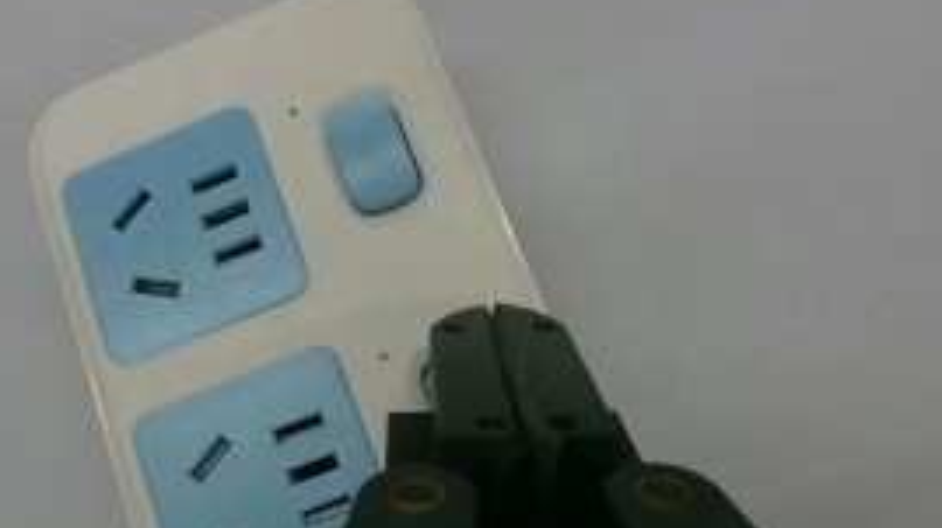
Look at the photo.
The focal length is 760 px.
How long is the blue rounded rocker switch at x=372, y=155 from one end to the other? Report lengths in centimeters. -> 1.9
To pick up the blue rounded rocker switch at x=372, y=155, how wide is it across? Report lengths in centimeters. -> 1.2
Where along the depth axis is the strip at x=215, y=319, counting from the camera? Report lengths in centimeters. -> 11.7
